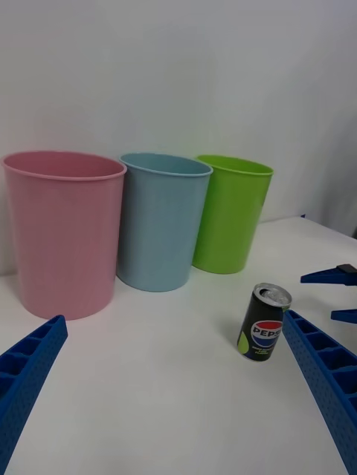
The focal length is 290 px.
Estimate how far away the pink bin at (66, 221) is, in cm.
38.8
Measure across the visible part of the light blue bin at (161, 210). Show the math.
Actual span ≈ 27.0 cm
Opposite edges: (152, 291), (167, 155)
Span in the image = √((167 - 152)² + (291 - 155)²) = 137 px
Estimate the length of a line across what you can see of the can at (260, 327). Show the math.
Actual span ≈ 11.2 cm
Opposite edges: (250, 358), (276, 285)
Span in the image = √((276 - 250)² + (358 - 285)²) = 77 px
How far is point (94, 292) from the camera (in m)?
0.435
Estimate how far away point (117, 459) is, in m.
0.274
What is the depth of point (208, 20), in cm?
54.9
